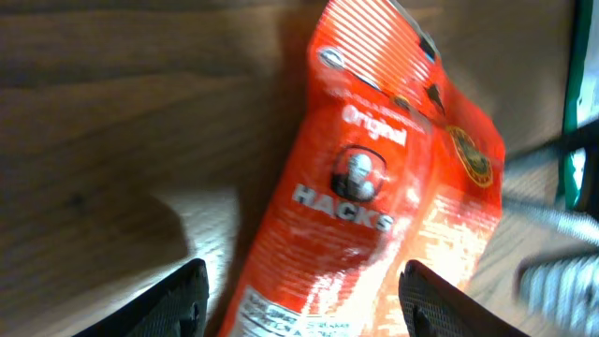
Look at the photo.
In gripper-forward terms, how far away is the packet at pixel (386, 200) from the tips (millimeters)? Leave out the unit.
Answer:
13
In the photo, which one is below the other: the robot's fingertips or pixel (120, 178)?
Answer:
the robot's fingertips
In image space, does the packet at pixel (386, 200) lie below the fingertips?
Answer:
no
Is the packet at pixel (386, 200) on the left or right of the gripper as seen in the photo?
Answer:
right
